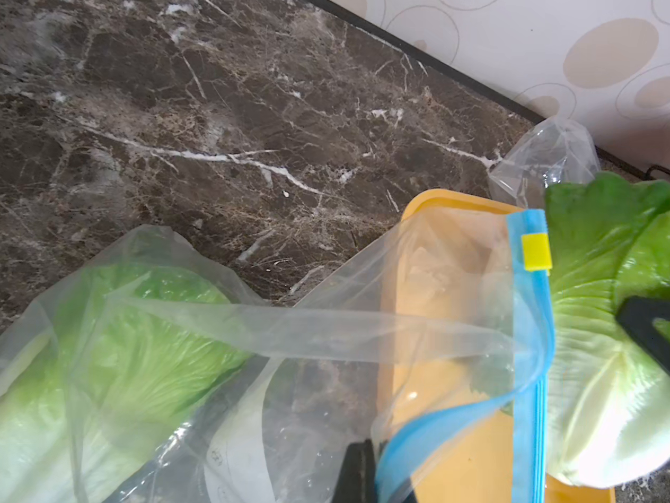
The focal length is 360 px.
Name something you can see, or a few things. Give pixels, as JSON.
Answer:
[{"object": "yellow slider", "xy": [534, 253]}]

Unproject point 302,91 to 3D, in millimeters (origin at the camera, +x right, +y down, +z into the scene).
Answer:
(-32, -159, 388)

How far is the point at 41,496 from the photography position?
0.700 feet

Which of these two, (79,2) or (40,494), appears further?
(79,2)

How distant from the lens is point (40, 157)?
300 mm

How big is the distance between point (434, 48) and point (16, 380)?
0.530 m

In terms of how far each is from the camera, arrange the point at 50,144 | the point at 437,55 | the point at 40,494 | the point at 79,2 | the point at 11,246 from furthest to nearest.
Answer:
the point at 437,55 → the point at 79,2 → the point at 50,144 → the point at 11,246 → the point at 40,494

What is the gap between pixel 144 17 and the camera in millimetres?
351

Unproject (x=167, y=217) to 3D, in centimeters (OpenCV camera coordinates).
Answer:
(-14.0, -2.7, 31.9)

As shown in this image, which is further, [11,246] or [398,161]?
[398,161]

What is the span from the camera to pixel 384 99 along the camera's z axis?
0.422 metres

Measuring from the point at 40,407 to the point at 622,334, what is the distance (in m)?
0.312

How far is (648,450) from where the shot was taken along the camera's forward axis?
0.516 feet

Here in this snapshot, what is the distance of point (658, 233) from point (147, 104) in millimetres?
382

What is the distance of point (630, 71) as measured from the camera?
45.2cm

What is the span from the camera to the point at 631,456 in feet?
0.523

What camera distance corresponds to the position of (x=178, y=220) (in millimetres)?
321

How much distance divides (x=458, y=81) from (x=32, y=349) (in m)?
0.502
